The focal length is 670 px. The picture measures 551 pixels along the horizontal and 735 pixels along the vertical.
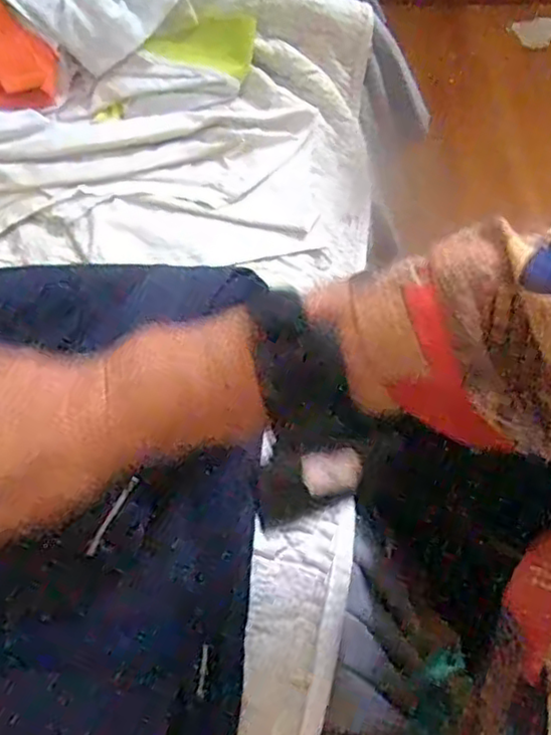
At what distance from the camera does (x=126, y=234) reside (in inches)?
19.81

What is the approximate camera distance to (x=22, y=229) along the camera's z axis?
518 mm

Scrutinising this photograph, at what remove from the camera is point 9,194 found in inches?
20.31

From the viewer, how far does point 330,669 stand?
0.371m

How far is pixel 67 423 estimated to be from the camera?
295 millimetres

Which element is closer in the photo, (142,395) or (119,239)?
(142,395)

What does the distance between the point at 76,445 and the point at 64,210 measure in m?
0.274

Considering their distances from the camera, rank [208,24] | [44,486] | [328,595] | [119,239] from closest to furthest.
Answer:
[44,486]
[328,595]
[119,239]
[208,24]

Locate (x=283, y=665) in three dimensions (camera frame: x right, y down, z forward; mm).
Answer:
(8, 152, 364)

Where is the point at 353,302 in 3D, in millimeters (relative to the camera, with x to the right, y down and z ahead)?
(36, -29, 289)

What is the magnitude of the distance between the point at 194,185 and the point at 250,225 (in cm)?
5.7

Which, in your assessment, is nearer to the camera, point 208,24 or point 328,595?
point 328,595

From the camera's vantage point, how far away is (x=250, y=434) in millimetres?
297

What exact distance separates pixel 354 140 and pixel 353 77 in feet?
0.261

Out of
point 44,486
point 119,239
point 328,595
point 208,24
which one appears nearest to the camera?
point 44,486

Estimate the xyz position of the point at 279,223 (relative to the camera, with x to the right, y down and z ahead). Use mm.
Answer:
(6, -109, 501)

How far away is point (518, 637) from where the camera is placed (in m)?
0.328

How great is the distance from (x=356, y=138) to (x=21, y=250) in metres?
0.289

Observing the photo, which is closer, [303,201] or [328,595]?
[328,595]

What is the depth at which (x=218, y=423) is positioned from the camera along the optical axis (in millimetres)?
297

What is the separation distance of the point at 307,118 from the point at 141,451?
0.360 m

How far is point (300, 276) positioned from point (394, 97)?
0.296m

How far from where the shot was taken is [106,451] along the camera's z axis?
29.6 cm
